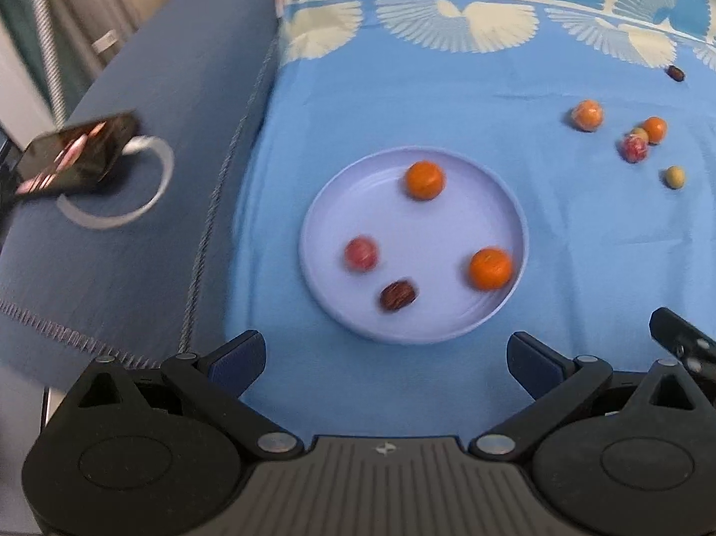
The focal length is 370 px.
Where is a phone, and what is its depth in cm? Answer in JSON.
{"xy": [75, 156], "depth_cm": 21.5}
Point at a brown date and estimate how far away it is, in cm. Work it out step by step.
Location: (398, 294)
Edge pixels: (379, 304), (414, 287)
Apparent span = √((414 - 379)² + (304 - 287)²) = 39 px
Physical span ≈ 3.2 cm
Distance = focal length · physical span / apparent span = 370 · 3.2 / 39 = 30.4 cm
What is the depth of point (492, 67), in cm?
46.9
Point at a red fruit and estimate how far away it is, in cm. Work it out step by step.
Location: (361, 253)
Edge pixels: (360, 236), (360, 272)
Apparent span = 272 - 236 = 36 px
Physical span ≈ 3.1 cm
Distance = focal length · physical span / apparent span = 370 · 3.1 / 36 = 31.9 cm
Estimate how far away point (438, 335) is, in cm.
28.4
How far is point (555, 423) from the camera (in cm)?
6.4
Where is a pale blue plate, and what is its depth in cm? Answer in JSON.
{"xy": [350, 211], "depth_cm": 35.8}
